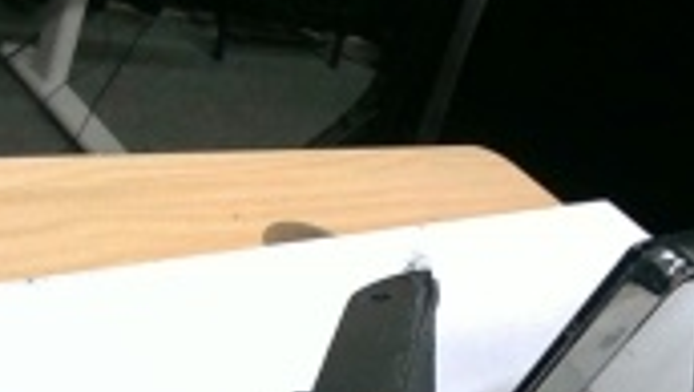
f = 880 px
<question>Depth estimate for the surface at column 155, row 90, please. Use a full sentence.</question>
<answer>From the viewpoint of this photo, the surface at column 155, row 90 is 196.2cm away.</answer>
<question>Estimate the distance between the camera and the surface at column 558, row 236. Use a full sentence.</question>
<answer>The distance from the camera to the surface at column 558, row 236 is 49.9cm.</answer>
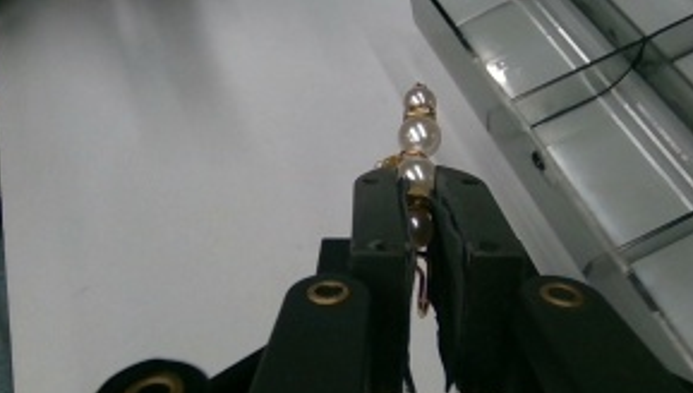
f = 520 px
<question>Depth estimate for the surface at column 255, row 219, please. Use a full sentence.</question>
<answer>From the viewpoint of this photo, the surface at column 255, row 219 is 20.4cm away.</answer>
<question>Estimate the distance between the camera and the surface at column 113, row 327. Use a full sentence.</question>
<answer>The distance from the camera to the surface at column 113, row 327 is 19.9cm.</answer>
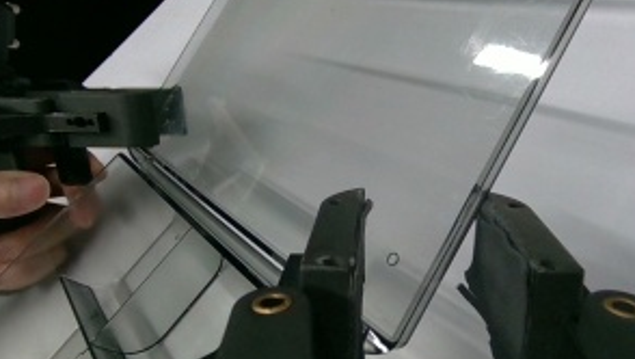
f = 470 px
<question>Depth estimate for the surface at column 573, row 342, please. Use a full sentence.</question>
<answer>From the viewpoint of this photo, the surface at column 573, row 342 is 6.2cm away.</answer>
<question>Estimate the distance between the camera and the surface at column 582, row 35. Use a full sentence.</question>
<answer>The distance from the camera to the surface at column 582, row 35 is 17.2cm.</answer>
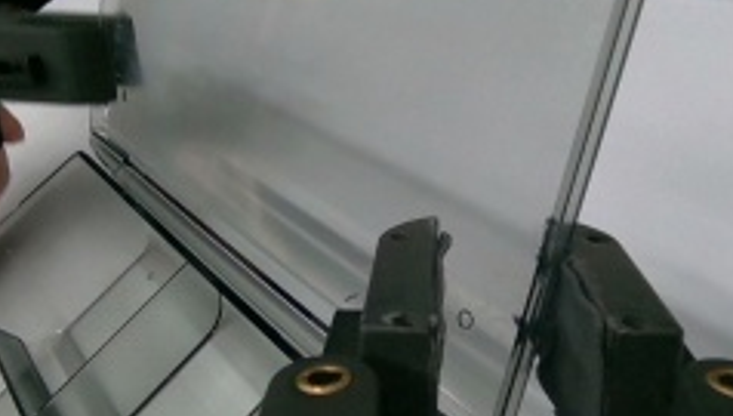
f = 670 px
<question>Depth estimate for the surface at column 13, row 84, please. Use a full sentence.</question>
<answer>From the viewpoint of this photo, the surface at column 13, row 84 is 20.9cm away.</answer>
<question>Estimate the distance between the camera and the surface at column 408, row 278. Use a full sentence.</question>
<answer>The distance from the camera to the surface at column 408, row 278 is 8.2cm.</answer>
